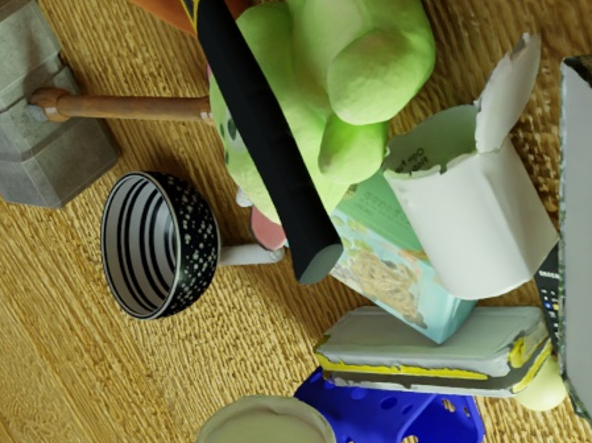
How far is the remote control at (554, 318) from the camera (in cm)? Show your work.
Opposite edges: (552, 247), (578, 414)
Real span parallel to the image plane: about 10.8 cm
Span in the image = sqrt((578 - 552)^2 + (414 - 247)^2) = 169 px
Focal length: about 1210 px
Distance = focal length * real span / span in the image = 1210 * 10.8 / 169 = 77.3 cm
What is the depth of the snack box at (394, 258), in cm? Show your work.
Opposite edges: (342, 198), (444, 342)
Real span parallel to the image plane: about 12.0 cm
Span in the image = sqrt((444 - 342)^2 + (342 - 198)^2) = 176 px
Distance = focal length * real span / span in the image = 1210 * 12.0 / 176 = 82.5 cm
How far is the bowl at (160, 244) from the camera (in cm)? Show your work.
Opposite edges: (159, 171), (159, 318)
Real span parallel to the image plane: about 12.0 cm
Span in the image = 318 - 171 = 147 px
Distance = focal length * real span / span in the image = 1210 * 12.0 / 147 = 98.8 cm
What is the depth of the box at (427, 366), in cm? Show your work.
Opposite edges: (313, 351), (548, 351)
Real span parallel to the image plane: about 16.7 cm
Span in the image = 548 - 313 = 235 px
Distance = focal length * real span / span in the image = 1210 * 16.7 / 235 = 86.0 cm
